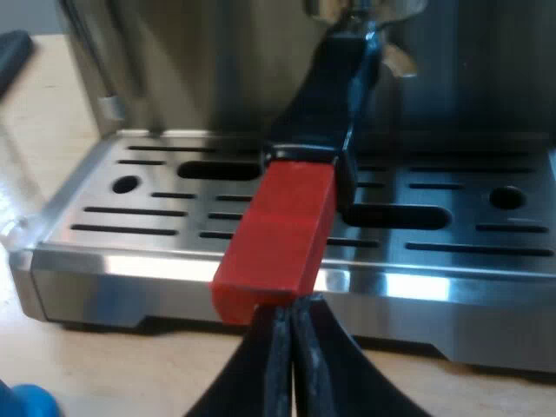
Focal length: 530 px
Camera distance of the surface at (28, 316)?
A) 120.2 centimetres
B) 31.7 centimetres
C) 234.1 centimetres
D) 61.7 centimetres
B

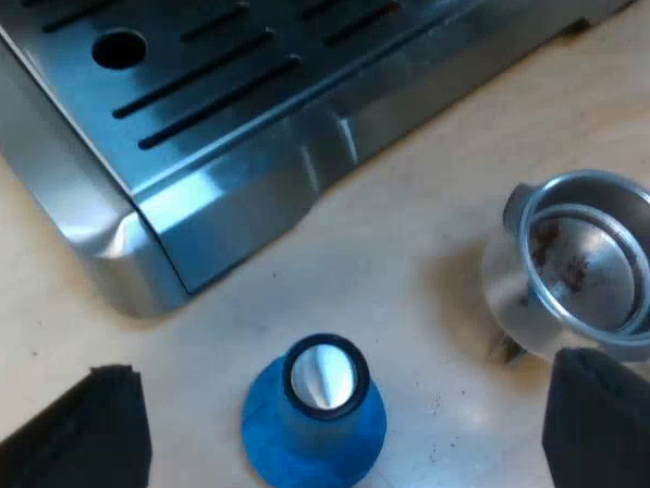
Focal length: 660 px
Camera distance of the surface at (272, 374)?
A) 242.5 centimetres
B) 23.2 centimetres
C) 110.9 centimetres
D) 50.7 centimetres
B

